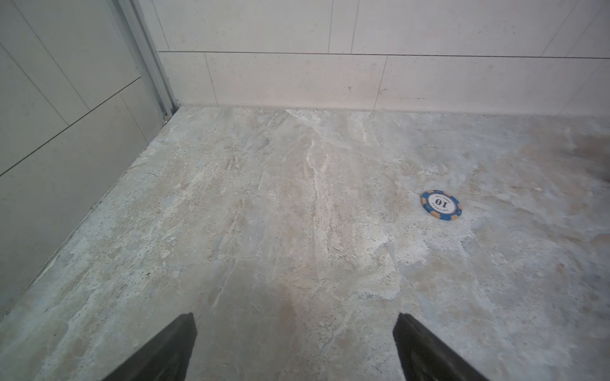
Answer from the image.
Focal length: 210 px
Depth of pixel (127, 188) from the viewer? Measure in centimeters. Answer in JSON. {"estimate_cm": 26.0}
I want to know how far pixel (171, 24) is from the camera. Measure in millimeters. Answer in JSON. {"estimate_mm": 341}
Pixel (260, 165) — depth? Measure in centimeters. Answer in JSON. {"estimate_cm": 28.5}
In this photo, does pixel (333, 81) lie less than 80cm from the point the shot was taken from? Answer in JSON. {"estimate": true}
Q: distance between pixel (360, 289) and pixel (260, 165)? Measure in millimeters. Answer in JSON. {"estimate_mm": 186}
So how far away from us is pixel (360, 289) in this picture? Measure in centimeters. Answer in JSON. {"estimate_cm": 18.1}
